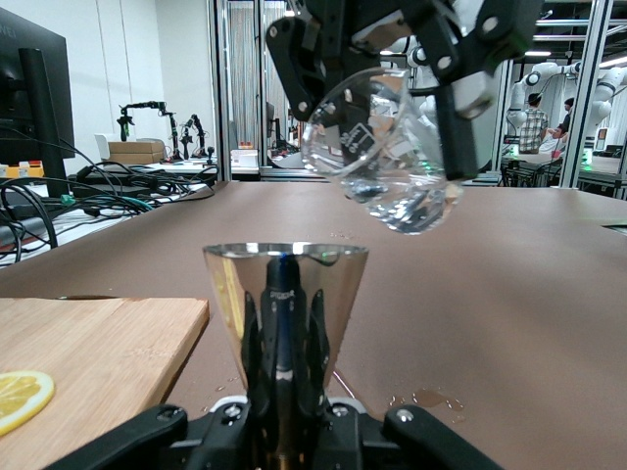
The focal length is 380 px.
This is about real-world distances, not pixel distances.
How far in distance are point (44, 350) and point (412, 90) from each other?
0.30m

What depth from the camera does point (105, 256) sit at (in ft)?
1.69

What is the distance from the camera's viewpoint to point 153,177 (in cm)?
108.2

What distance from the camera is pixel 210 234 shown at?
631 mm

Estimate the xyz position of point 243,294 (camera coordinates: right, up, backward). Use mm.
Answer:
(-18, -14, -95)

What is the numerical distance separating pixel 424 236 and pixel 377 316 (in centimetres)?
32.3

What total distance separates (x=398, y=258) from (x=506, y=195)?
75.5 centimetres

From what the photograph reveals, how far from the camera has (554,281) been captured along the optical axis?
1.451 ft

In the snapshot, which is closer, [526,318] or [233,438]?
[233,438]

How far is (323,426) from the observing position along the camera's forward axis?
10.7 centimetres

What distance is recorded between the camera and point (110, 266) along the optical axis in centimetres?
47.4

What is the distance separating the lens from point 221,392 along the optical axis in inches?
9.63

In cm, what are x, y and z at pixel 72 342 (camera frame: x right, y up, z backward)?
(-17.5, -7.4, -27.0)

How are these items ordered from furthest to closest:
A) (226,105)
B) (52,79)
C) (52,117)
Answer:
(226,105)
(52,79)
(52,117)

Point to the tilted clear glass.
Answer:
(387, 162)

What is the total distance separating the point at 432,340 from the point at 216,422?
237mm

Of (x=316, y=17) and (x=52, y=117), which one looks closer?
(x=316, y=17)

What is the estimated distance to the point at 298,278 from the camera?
0.09 meters
